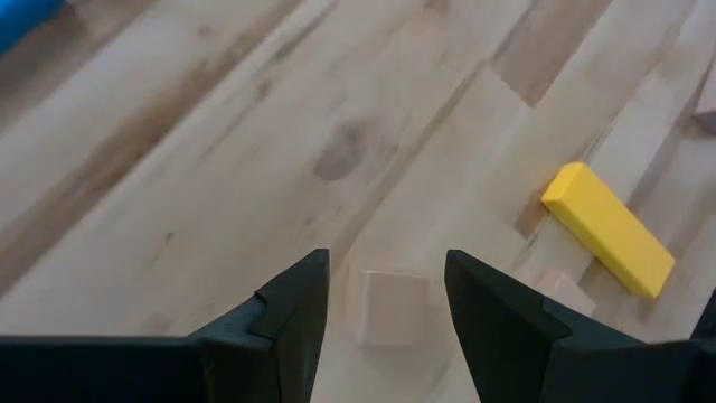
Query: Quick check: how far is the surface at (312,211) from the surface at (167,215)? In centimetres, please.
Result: Just about 6.4 centimetres.
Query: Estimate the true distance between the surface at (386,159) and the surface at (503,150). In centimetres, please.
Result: They're about 7.1 centimetres apart.
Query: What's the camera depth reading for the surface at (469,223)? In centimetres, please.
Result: Close to 19.8 centimetres.
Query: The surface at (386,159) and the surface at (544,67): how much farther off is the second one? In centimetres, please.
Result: 3.0 centimetres more distance.
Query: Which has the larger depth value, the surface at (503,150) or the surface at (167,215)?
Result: It would be the surface at (503,150).
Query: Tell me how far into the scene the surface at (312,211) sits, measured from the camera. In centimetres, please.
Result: I'd estimate 17.5 centimetres.
